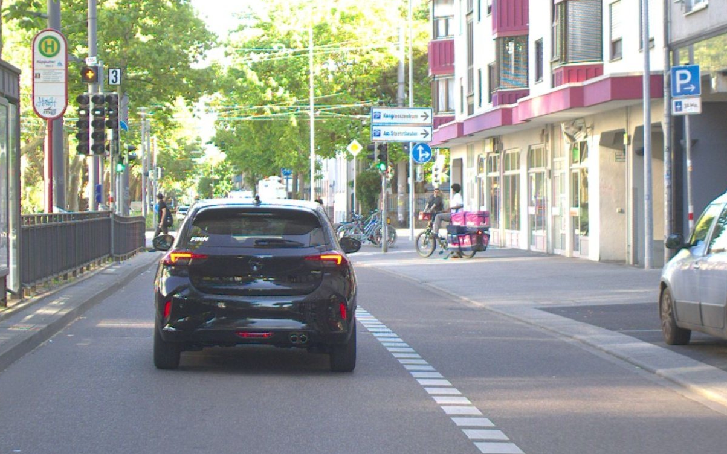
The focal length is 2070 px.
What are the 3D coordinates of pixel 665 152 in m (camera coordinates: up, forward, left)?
(1.43, 39.96, -5.78)

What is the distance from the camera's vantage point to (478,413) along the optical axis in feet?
46.5

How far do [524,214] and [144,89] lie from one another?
14451mm

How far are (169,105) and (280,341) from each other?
38.4 metres

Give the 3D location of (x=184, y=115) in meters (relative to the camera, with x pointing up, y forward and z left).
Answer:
(2.93, 54.52, 4.74)

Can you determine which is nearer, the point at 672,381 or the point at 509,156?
the point at 672,381

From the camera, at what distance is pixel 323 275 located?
16.5m

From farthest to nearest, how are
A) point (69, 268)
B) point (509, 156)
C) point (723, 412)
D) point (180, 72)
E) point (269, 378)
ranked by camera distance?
point (509, 156)
point (180, 72)
point (69, 268)
point (269, 378)
point (723, 412)

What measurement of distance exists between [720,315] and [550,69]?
38.0 meters

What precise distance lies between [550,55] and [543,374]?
40363mm

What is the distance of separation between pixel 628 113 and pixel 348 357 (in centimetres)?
3010

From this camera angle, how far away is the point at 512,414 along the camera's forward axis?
14.2m

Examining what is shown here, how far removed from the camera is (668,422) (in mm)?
13813

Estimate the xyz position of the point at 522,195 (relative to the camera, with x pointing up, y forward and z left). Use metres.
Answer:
(0.95, 62.90, -4.80)

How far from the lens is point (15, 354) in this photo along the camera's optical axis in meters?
16.7

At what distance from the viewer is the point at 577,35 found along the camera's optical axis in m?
53.4

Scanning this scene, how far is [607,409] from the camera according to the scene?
14.6 meters

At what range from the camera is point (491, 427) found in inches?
527

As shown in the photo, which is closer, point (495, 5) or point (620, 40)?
point (620, 40)

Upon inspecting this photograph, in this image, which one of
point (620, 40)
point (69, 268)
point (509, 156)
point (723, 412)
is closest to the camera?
point (723, 412)

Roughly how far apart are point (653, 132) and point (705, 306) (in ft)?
79.6

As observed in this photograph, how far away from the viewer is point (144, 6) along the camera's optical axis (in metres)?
53.2

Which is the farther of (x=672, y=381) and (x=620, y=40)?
(x=620, y=40)
